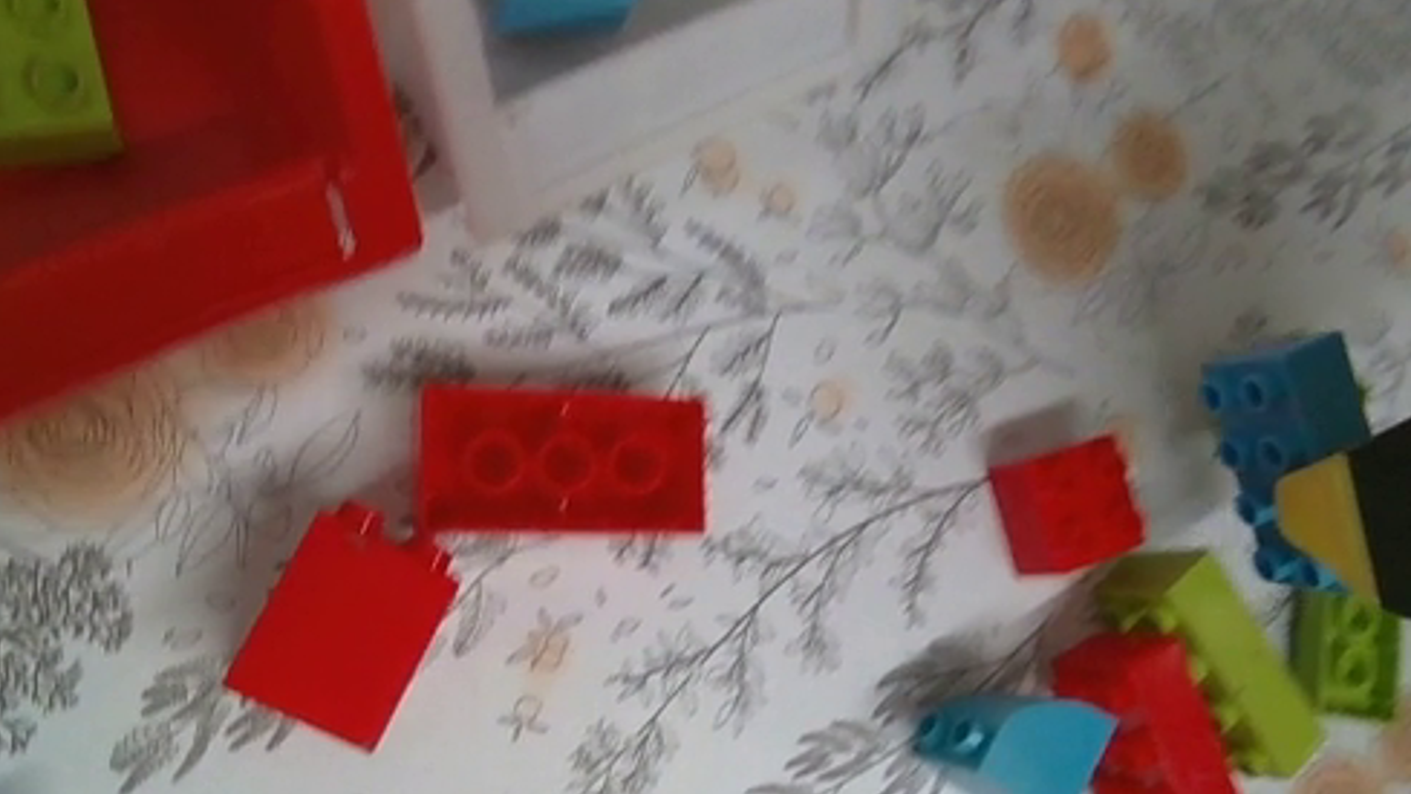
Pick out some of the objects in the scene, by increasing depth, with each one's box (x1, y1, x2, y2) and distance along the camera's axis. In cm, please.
red toy brick: [225, 502, 459, 751], 22.0 cm
red toy brick: [418, 384, 707, 534], 24.5 cm
blue toy brick: [1200, 332, 1371, 592], 27.4 cm
red toy brick: [990, 436, 1146, 575], 29.7 cm
green toy brick: [1096, 551, 1324, 777], 29.7 cm

